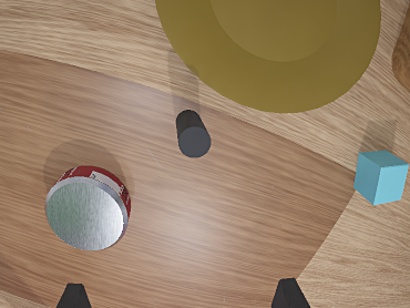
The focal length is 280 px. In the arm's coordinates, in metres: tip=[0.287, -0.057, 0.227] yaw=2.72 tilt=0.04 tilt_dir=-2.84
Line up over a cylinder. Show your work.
Cylinder: pixel (192, 134)
Spot straight below the gripper: (173, 156)
Error right in the image ≈ 0.013 m
Error up in the image ≈ 0.039 m
Image right, in the arm's axes = (cos(yaw), sin(yaw)) = (cos(2.72), sin(2.72)) = (-0.912, 0.409)
Image up, in the arm's axes = (-sin(yaw), cos(yaw)) = (-0.409, -0.912)
Move = error right × image right + error up × image up = 0.013 × (-0.912, 0.409) + 0.039 × (-0.409, -0.912) = (-0.028, -0.030) m
New position = tip + move = (0.287, -0.057) + (-0.028, -0.030) = (0.259, -0.087) m
Distance to move = √((-0.028)² + (-0.030)²) = 0.041 m
Lined up already (within 0.02 m)? 0.041 ≥ 0.02, so no
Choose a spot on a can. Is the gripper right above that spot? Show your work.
Can: pixel (89, 208)
Spot straight below the gripper: (173, 156)
Error right in the image ≈ -0.080 m
Error up in the image ≈ -0.035 m
Image right, in the arm's axes = (cos(yaw), sin(yaw)) = (cos(2.72), sin(2.72)) = (-0.912, 0.409)
Image up, in the arm's axes = (-sin(yaw), cos(yaw)) = (-0.409, -0.912)
Move = error right × image right + error up × image up = -0.080 × (-0.912, 0.409) + (-0.035) × (-0.409, -0.912) = (0.087, -0.001) m
New position = tip + move = (0.287, -0.057) + (0.087, -0.001) = (0.374, -0.058) m
Distance to move = √(0.087² + (-0.001)²) = 0.087 m
Lined up (within 0.02 m)? 0.087 ≥ 0.02, so no
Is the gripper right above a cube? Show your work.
Cube: pixel (380, 176)
Spot straight below the gripper: (173, 156)
Error right in the image ≈ 0.211 m
Error up in the image ≈ -0.006 m
Image right, in the arm's axes = (cos(yaw), sin(yaw)) = (cos(2.72), sin(2.72)) = (-0.912, 0.409)
Image up, in the arm's axes = (-sin(yaw), cos(yaw)) = (-0.409, -0.912)
Move = error right × image right + error up × image up = 0.211 × (-0.912, 0.409) + (-0.006) × (-0.409, -0.912) = (-0.190, 0.092) m
New position = tip + move = (0.287, -0.057) + (-0.190, 0.092) = (0.097, 0.035) m
Distance to move = √((-0.190)² + 0.092²) = 0.211 m
Lined up (within 0.02 m)? 0.211 ≥ 0.02, so no
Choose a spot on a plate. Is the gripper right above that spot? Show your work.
Plate: pixel (270, 11)
Spot straight below the gripper: (173, 156)
Error right in the image ≈ 0.088 m
Error up in the image ≈ 0.139 m
Image right, in the arm's axes = (cos(yaw), sin(yaw)) = (cos(2.72), sin(2.72)) = (-0.912, 0.409)
Image up, in the arm's axes = (-sin(yaw), cos(yaw)) = (-0.409, -0.912)
Move = error right × image right + error up × image up = 0.088 × (-0.912, 0.409) + 0.139 × (-0.409, -0.912) = (-0.137, -0.091) m
New position = tip + move = (0.287, -0.057) + (-0.137, -0.091) = (0.150, -0.148) m
Distance to move = √((-0.137)² + (-0.091)²) = 0.164 m
Lined up (within 0.02 m)? 0.164 ≥ 0.02, so no
